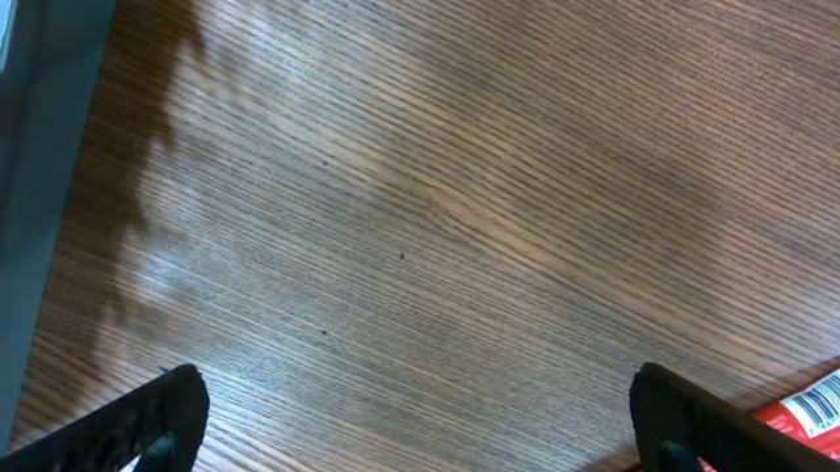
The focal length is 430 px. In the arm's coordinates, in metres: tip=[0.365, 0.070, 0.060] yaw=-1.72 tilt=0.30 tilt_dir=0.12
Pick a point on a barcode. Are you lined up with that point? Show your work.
Barcode: at (811, 405)
Spot straight below the gripper: (434, 292)
Offset right in the image: about 0.141 m
Offset up in the image: about -0.037 m
Image right, in the arm's axes = (cos(yaw), sin(yaw)) = (cos(-1.72), sin(-1.72)) = (-0.149, -0.989)
Image up, in the arm's axes = (-sin(yaw), cos(yaw)) = (0.989, -0.149)
Move = offset right * image right + offset up * image up = 0.141 * (-0.149, -0.989) + (-0.037) * (0.989, -0.149) = (-0.058, -0.134) m
New position = tip + move = (0.365, 0.070) + (-0.058, -0.134) = (0.307, -0.064) m
Distance to move = sqrt((-0.058)^2 + (-0.134)^2) = 0.146 m
Lined up (within 0.02 m)? 0.146 >= 0.02, so no
